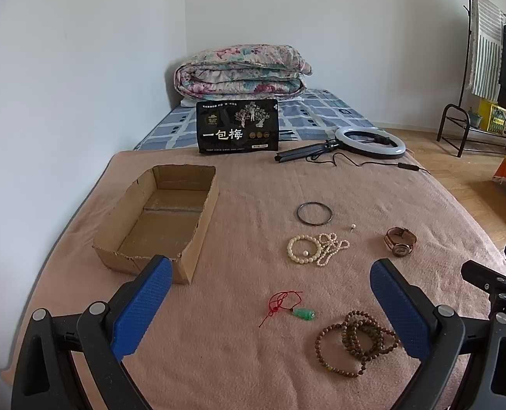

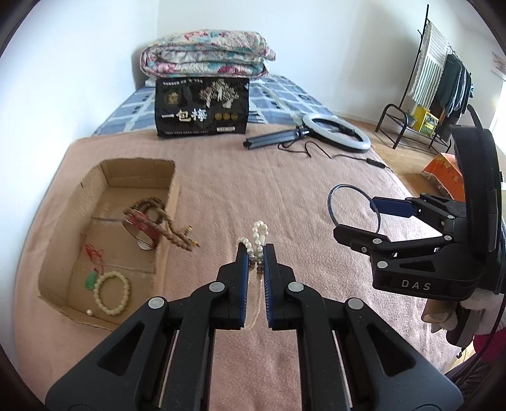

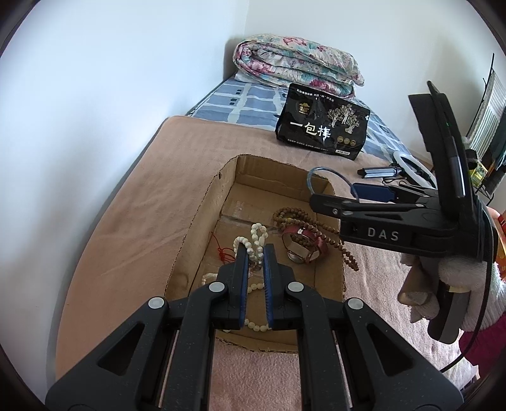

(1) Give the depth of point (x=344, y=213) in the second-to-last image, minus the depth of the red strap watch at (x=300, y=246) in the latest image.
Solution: 10.1 centimeters
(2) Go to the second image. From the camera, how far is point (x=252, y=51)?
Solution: 81.4 centimeters
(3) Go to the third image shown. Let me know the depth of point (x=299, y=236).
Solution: 23.3 centimeters
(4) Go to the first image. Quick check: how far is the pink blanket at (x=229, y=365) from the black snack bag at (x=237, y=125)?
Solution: 58.4 centimeters
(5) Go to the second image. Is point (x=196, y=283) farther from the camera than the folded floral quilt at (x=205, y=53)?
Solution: no
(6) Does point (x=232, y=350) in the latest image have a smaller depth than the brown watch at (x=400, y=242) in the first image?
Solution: yes
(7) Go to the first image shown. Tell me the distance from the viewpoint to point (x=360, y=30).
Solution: 130.5 centimeters
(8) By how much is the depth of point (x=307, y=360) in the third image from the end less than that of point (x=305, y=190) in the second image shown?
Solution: 13.6 centimeters
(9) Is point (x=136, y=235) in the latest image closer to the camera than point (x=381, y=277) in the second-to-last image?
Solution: no
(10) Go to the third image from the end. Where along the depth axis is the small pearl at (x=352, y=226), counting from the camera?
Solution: 41.7 centimeters
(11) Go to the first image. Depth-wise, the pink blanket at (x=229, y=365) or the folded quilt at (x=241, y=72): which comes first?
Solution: the pink blanket
